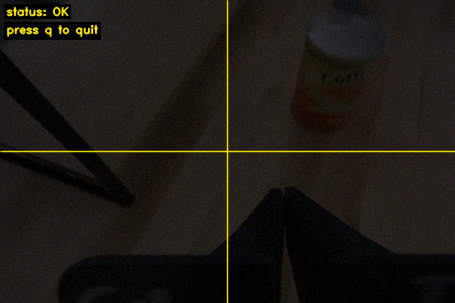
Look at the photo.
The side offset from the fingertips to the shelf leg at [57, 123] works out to 12.1cm to the left.
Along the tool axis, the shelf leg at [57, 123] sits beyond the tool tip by 5.2cm.
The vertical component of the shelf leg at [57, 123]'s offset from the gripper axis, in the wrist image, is 1.8cm up.
